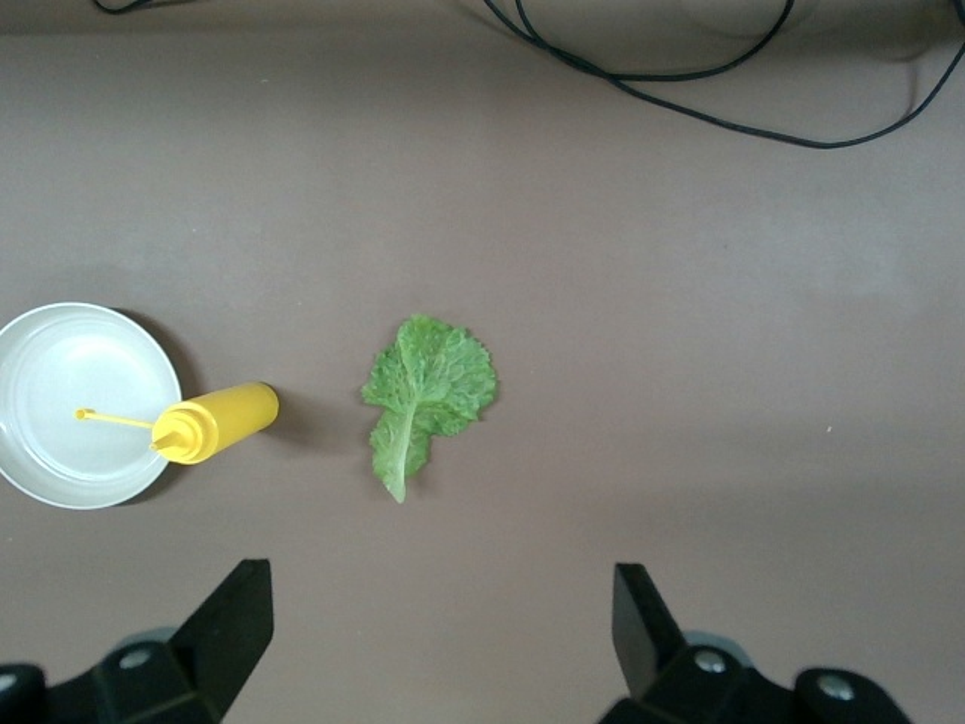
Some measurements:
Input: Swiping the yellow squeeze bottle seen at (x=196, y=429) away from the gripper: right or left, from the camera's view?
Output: Left.
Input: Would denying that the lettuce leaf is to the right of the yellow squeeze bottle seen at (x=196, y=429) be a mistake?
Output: Yes.
